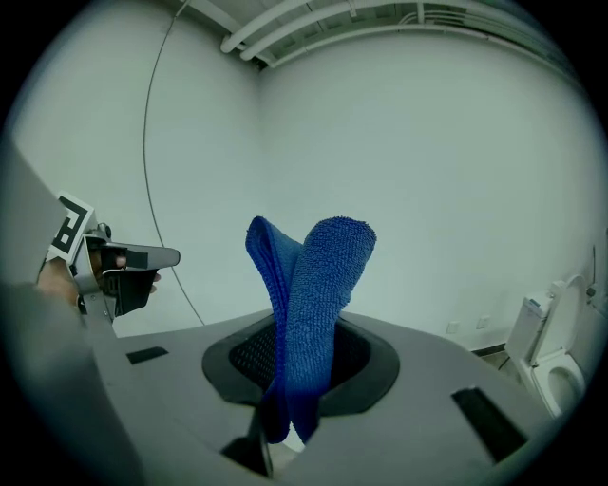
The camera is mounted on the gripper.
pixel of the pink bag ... not found
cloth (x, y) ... (309, 295)
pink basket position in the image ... not in this picture
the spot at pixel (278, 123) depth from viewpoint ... 96.1 cm
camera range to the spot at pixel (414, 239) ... 71.8 cm
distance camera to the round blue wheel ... not in the image
